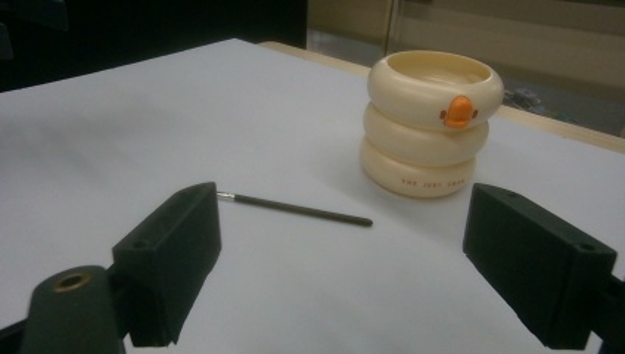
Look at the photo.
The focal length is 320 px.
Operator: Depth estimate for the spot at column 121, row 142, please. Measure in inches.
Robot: Depth: 13.5in.
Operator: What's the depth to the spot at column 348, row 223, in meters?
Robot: Close to 0.256m.
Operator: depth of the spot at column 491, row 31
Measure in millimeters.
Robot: The camera is 1541mm from the spot at column 491, row 31.
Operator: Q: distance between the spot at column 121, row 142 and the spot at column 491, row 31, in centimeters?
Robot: roughly 174.2cm
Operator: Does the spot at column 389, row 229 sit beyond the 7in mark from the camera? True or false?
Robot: True
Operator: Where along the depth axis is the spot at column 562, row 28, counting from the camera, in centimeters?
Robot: About 138.9cm from the camera.
